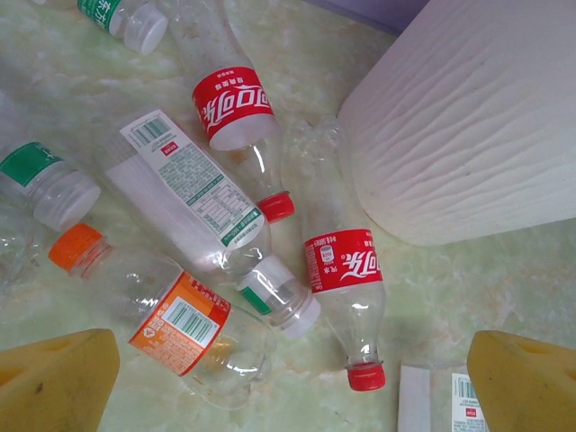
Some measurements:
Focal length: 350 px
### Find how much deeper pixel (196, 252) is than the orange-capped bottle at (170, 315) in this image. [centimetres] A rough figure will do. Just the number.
4

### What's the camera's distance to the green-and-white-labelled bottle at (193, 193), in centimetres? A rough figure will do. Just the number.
25

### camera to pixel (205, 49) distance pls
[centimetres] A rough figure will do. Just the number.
30

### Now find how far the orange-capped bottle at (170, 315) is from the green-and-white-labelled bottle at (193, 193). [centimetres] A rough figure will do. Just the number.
8

